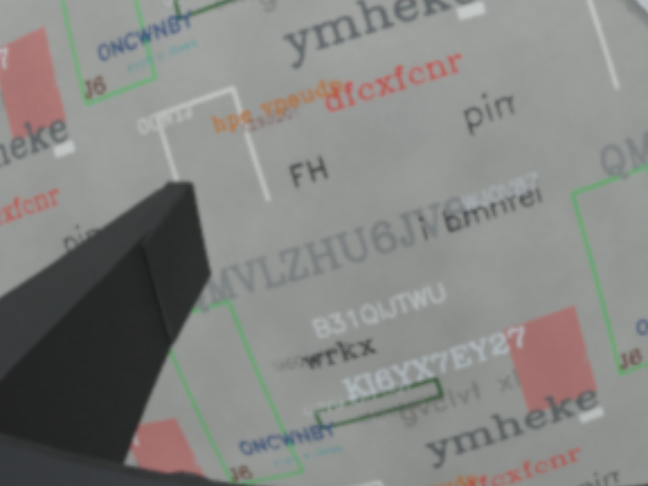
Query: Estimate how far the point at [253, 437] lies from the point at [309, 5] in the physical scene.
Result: 7.2 inches
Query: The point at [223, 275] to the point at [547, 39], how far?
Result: 6.3 inches
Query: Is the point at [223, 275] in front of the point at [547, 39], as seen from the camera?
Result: nope
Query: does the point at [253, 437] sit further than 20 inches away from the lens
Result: nope
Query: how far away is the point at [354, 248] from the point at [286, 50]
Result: 3.2 inches
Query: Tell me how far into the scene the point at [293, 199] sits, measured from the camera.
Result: 9.4 inches
